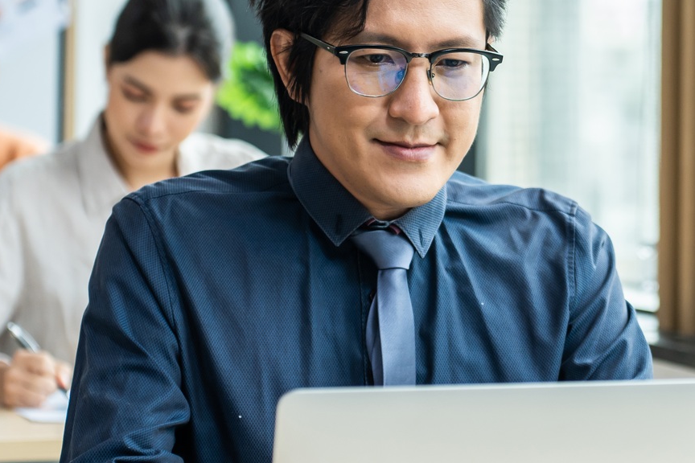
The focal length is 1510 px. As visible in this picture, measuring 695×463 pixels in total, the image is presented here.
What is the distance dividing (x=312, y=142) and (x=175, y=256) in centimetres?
19

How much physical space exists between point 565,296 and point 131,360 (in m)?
0.47

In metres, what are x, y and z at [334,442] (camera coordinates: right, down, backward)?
(-0.01, 0.14, -1.05)

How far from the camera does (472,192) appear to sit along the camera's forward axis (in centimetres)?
171

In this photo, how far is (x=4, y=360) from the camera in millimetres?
2570

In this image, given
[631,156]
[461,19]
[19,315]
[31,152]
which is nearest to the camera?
[461,19]

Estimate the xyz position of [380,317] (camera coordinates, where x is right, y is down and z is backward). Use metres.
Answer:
(0.03, 0.09, -1.53)

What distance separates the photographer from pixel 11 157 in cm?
432

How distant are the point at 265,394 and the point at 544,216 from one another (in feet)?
1.27

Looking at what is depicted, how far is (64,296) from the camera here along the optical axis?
9.39 feet

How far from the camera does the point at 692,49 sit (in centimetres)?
263

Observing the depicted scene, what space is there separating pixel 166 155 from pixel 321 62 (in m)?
1.42

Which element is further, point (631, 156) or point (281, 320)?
point (631, 156)

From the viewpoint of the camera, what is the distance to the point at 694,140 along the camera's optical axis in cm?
265

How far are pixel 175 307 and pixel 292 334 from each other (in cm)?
12

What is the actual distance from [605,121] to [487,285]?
6.66ft

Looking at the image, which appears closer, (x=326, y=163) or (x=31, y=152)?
(x=326, y=163)

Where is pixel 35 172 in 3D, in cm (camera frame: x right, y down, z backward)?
(-58, -11, -291)

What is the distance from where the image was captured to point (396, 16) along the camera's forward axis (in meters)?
1.49

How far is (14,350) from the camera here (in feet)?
9.39

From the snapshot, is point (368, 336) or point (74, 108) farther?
point (74, 108)

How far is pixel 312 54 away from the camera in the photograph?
1.55m

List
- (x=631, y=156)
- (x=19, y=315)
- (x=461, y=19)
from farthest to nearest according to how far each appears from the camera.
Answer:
(x=631, y=156) > (x=19, y=315) > (x=461, y=19)
